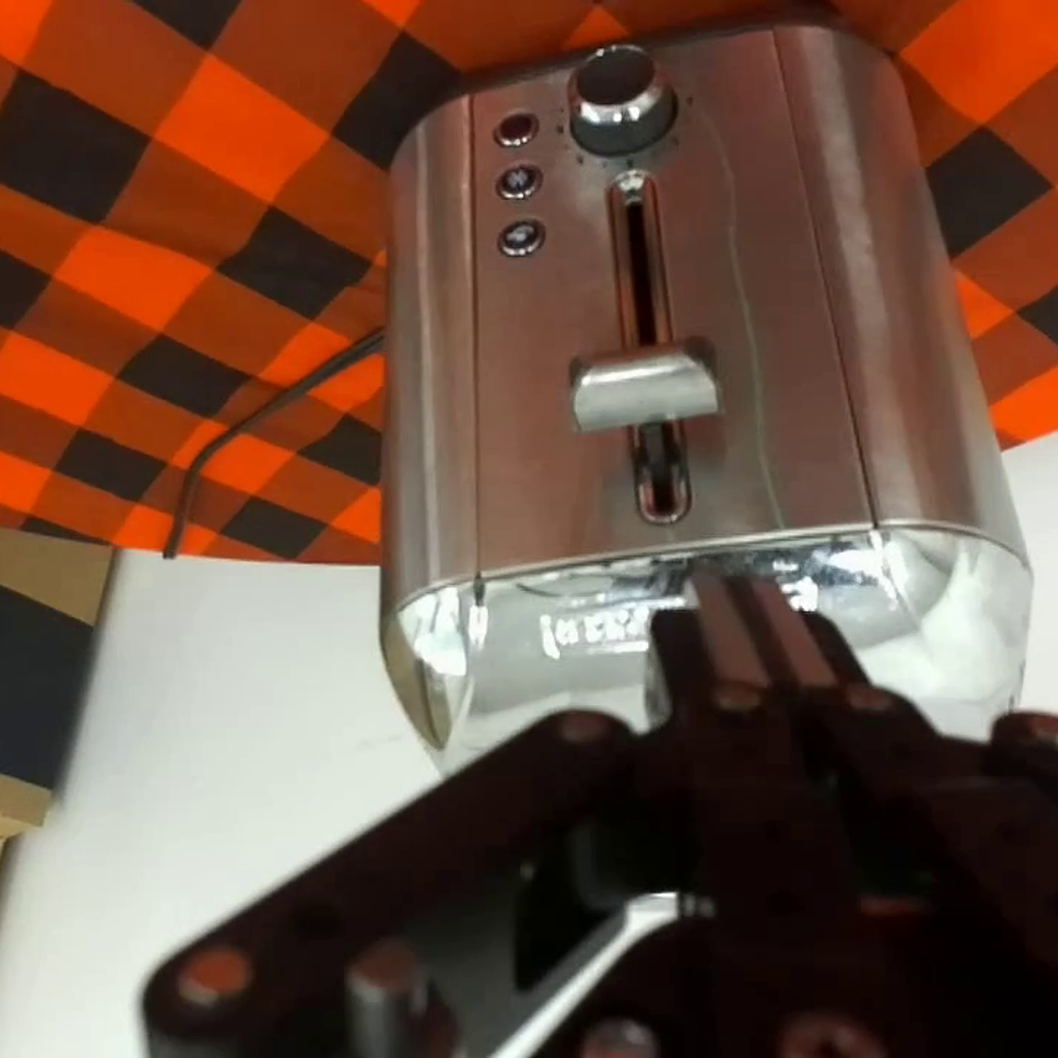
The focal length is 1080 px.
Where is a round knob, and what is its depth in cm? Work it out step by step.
Pixel: (620, 90)
Edges: (571, 102), (675, 97)
Size in the image = sqrt((675 - 571)^2 + (102 - 97)^2) = 104 px
True size: about 2.6 cm
Depth = focal length * true size / size in the image = 1080 * 2.6 / 104 = 27.0 cm
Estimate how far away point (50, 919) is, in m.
0.839
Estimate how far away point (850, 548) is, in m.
0.214
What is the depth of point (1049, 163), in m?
0.336
